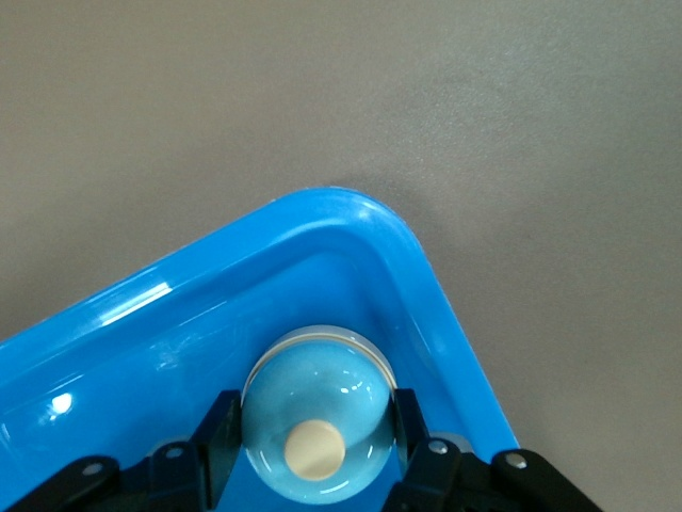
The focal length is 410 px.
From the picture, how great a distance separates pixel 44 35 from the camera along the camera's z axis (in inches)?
6.64

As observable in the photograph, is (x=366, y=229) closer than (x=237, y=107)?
Yes

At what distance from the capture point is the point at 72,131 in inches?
6.73

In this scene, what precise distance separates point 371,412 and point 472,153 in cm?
11.1

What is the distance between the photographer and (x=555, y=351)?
177mm

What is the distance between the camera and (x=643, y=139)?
0.562 feet

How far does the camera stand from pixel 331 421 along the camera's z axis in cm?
12.8

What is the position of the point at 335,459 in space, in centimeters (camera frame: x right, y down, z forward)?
(-0.3, 6.1, 12.4)

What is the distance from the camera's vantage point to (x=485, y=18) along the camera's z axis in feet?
0.552

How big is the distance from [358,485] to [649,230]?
15.7 centimetres

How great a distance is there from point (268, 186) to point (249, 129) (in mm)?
25

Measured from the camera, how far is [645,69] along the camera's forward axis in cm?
17.0

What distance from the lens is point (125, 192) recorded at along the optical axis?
17.3 cm

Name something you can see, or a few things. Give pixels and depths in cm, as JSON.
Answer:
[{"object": "light-blue bell", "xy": [320, 411], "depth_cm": 12.8}]

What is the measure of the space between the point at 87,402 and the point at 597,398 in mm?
220

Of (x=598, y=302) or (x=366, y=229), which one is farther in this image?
(x=598, y=302)

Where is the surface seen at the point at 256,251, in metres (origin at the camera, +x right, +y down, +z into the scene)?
(-0.030, -0.002, 0.141)
